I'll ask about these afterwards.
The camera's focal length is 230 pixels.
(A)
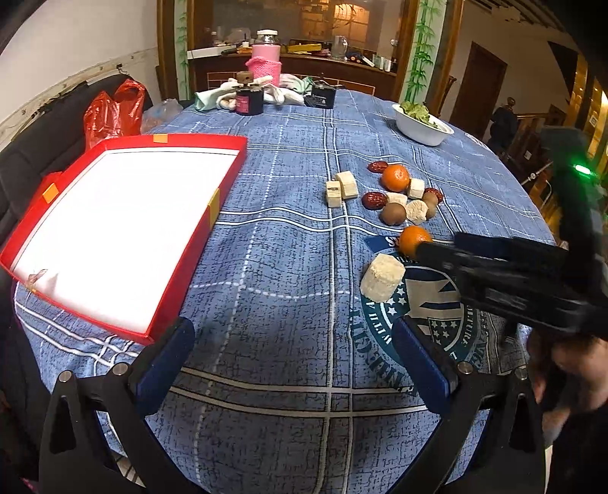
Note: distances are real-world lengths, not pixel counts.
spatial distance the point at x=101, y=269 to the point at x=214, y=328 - 13.2 cm.
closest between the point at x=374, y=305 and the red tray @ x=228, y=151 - The point at x=374, y=305.
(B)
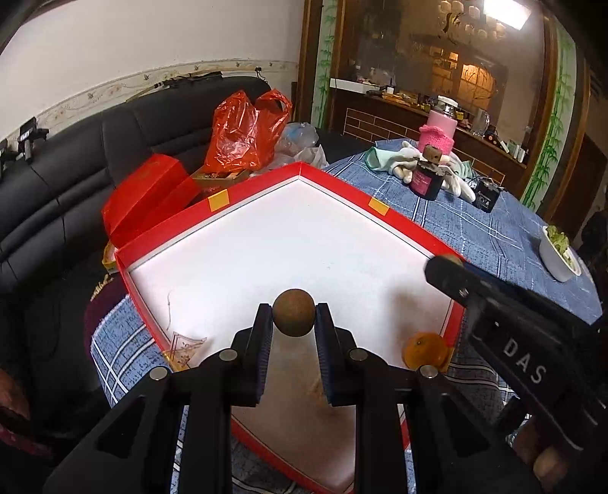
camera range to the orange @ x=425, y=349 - 13.8 cm.
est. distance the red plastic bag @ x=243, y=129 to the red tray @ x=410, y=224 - 68.8 cm.
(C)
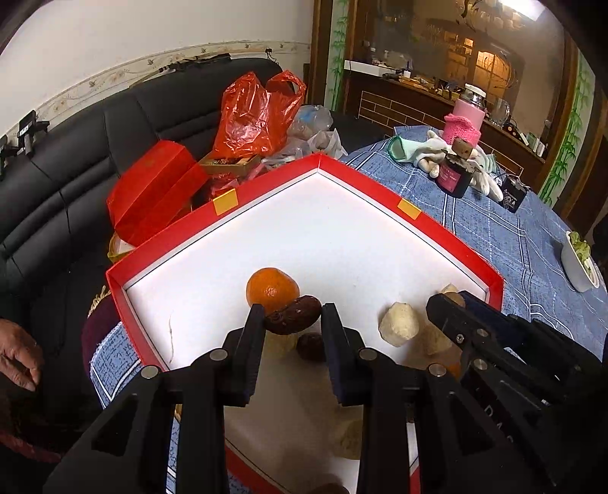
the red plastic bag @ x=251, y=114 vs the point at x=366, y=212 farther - The red plastic bag @ x=251, y=114.
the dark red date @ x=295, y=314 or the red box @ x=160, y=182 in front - The dark red date.
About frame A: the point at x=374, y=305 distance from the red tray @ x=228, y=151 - 26.5 cm.
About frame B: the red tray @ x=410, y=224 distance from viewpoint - 24.9 cm.
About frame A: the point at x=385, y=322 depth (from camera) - 15.6 cm.
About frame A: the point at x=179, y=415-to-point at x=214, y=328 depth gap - 4.5 cm.
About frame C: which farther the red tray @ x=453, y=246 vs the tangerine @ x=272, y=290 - The red tray.
